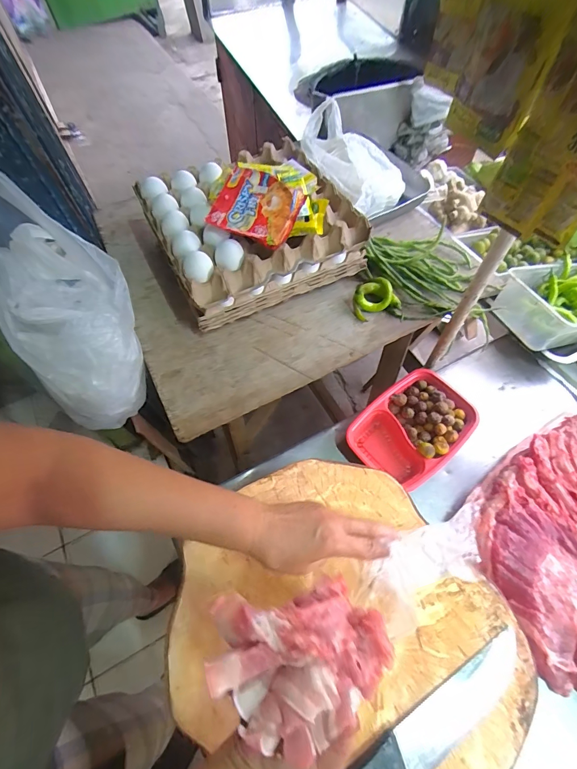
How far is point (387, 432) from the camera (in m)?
0.614
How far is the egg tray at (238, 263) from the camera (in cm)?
61.1
